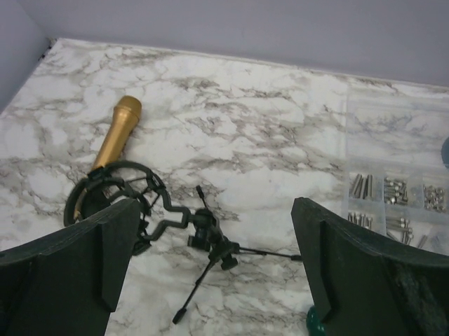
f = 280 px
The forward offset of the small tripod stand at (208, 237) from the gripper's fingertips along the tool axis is 2.8 centimetres.
